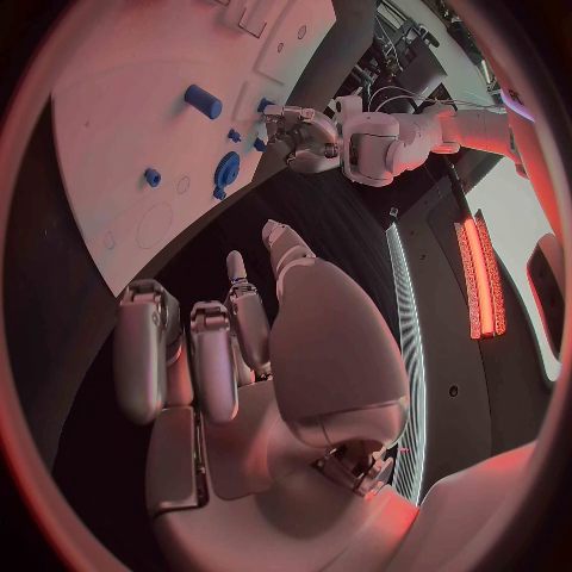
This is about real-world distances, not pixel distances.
The Euclidean distance from the point at <178, 230> to the point at <414, 192> measures 3.50 m.
Checking the point at <414, 192> against the point at <364, 238>, the farther from the camera turns out to be the point at <414, 192>.
distance from the point at <197, 200> to the point at <364, 238> is roughly 1.86 m
The picture puts the point at <178, 230> at a depth of 0.24 m.
The nearer to the camera, of the point at <151, 234> and the point at <371, 235>, is the point at <151, 234>.
Comparing the point at <197, 200> with the point at <399, 221>, the object at greater depth is the point at <399, 221>.
The distance from the point at <399, 221> to the point at <371, 235> is 1.16 m.
